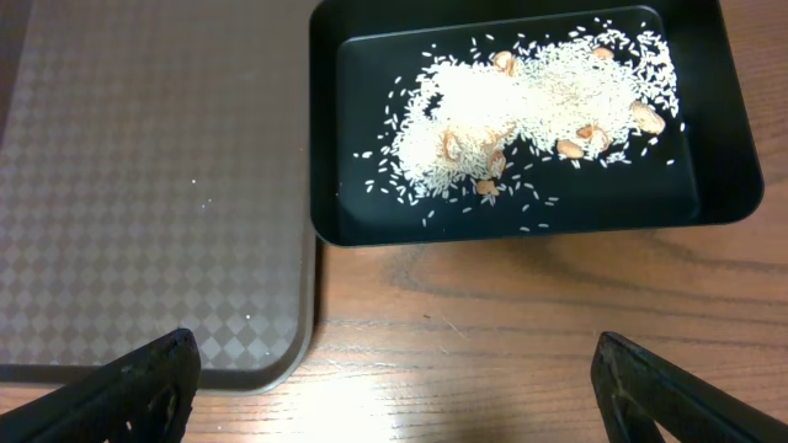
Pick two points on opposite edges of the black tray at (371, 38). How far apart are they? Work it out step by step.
True size ≈ 27.4 cm
Edges: (310, 123), (746, 123)
Size in the image = 746 − 310 = 436 px
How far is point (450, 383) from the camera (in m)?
0.268
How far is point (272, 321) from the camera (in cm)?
28.4
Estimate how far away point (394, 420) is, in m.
0.267
